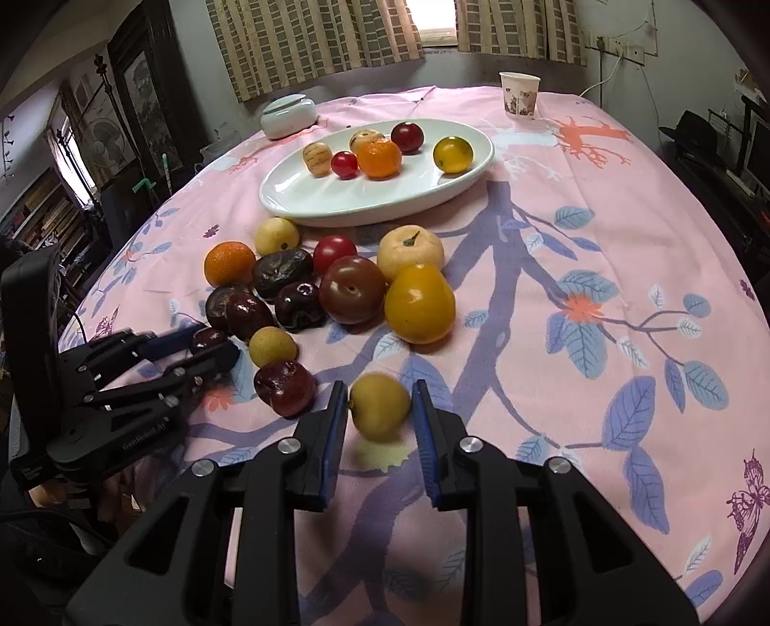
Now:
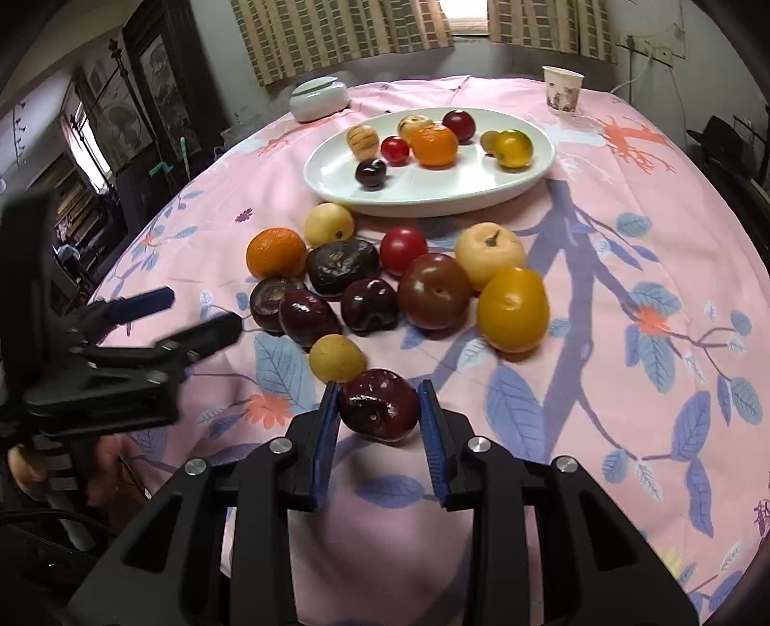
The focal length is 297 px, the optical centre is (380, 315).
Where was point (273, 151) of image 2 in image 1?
[243, 169]
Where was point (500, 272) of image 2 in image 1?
[404, 270]
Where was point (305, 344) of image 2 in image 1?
[246, 340]
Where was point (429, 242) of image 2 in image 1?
[359, 247]
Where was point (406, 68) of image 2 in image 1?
[379, 81]
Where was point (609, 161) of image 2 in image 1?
[558, 159]
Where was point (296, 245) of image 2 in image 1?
[244, 256]
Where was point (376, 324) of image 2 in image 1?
[305, 322]
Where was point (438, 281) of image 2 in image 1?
[348, 280]
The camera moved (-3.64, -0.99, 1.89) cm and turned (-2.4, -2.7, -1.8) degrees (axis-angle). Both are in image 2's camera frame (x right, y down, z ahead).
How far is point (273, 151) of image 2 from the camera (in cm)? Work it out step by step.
Same point in image 1: (243, 169)
Lens distortion: too large to triangulate
Depth by eye ~ 45.0 cm
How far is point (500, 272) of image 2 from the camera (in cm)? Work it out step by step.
Same point in image 1: (404, 270)
Lens distortion: too large to triangulate
Depth by eye ~ 13.8 cm
